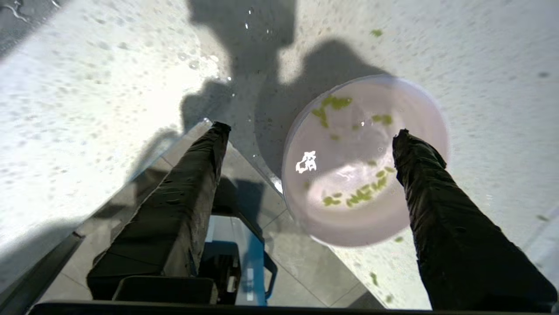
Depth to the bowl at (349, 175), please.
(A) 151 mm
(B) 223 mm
(B)
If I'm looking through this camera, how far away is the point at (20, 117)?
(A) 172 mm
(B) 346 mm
(A)
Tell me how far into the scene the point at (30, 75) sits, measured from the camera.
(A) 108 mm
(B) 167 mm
(B)
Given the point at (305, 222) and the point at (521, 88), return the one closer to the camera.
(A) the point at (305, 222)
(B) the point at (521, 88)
(A)
